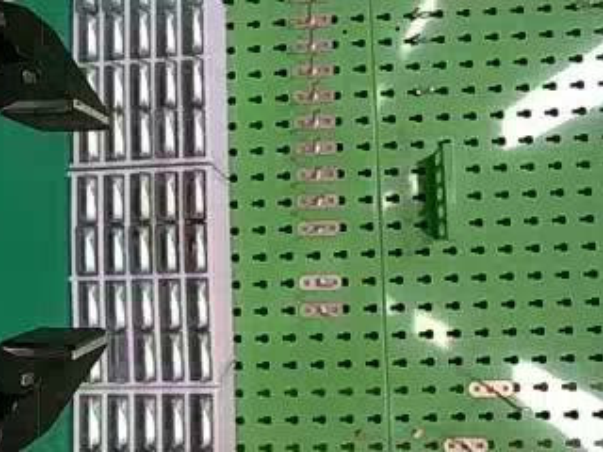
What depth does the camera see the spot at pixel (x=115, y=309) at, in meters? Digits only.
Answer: 0.599
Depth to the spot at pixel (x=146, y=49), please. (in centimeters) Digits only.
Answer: 62.4
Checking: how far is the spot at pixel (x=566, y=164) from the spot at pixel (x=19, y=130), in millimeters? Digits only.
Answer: 887
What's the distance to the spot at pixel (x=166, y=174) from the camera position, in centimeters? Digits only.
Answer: 60.6
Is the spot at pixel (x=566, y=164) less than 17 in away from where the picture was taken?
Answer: No.
